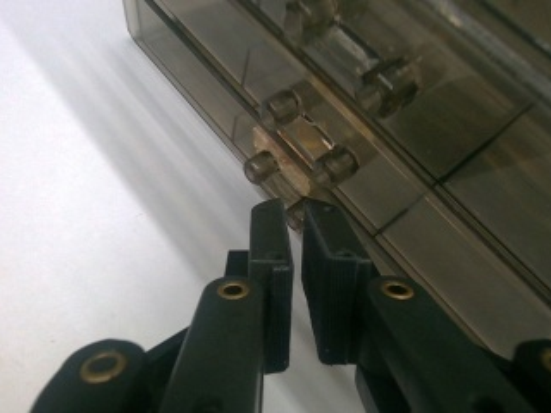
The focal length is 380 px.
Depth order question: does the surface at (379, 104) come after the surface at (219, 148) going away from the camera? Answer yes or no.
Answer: no
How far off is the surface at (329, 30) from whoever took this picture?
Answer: approx. 0.09 m
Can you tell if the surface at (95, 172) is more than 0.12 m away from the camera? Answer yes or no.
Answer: yes
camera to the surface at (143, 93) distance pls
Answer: approx. 0.17 m
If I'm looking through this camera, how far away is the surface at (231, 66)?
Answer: approx. 0.13 m
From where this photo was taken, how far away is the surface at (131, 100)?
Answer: approx. 0.17 m
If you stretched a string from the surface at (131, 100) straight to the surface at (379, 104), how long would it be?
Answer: approx. 0.13 m
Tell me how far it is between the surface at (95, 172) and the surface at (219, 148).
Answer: approx. 0.05 m
